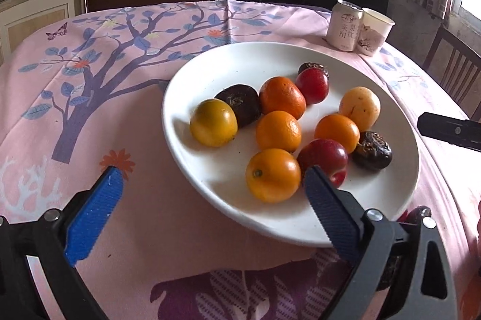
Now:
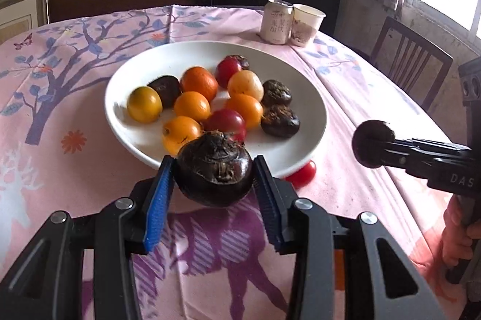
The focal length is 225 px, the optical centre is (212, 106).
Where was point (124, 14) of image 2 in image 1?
[172, 6]
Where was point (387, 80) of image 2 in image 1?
[451, 99]
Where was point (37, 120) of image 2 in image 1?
[68, 130]
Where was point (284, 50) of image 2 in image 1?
[354, 59]
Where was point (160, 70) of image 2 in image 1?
[227, 75]
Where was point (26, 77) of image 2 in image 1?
[58, 73]
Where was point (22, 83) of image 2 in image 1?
[52, 79]
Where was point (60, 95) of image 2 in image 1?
[99, 98]
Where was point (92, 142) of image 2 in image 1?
[142, 167]
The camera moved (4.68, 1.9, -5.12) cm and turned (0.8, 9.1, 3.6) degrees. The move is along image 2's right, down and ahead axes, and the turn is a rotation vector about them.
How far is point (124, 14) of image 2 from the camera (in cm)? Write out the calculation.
In image 1: (172, 6)
Lens distortion: too large to triangulate
Estimated depth ≈ 51.8 cm
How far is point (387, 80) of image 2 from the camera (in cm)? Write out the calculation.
In image 1: (451, 99)
Lens distortion: too large to triangulate
Estimated depth ≈ 37.5 cm
